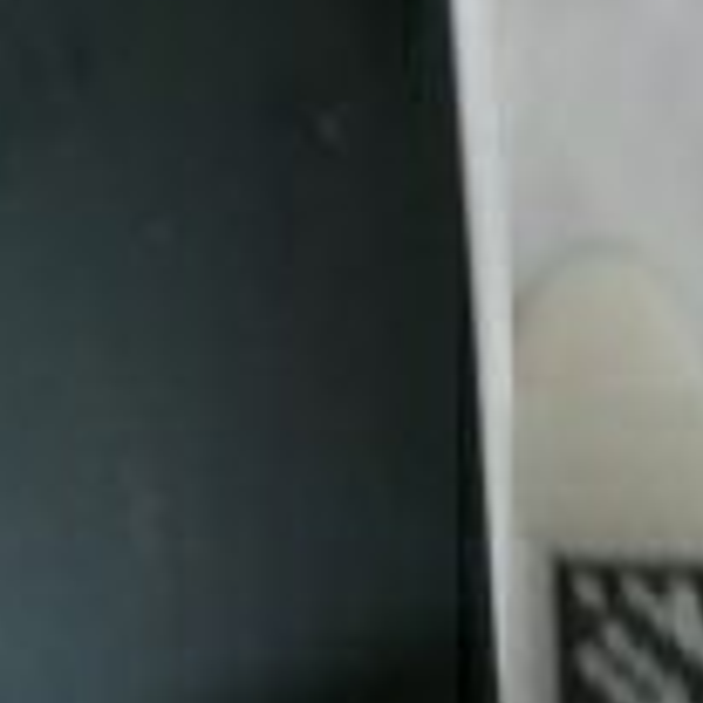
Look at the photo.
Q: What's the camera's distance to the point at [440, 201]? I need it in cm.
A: It's roughly 16 cm from the lens.
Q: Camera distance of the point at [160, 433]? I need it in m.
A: Roughly 0.18 m from the viewpoint.
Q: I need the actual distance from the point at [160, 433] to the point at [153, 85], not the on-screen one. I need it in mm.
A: ~32 mm
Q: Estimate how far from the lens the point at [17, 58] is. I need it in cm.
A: It's roughly 17 cm from the lens.
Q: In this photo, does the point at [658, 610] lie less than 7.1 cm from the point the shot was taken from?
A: no
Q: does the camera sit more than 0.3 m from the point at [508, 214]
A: no
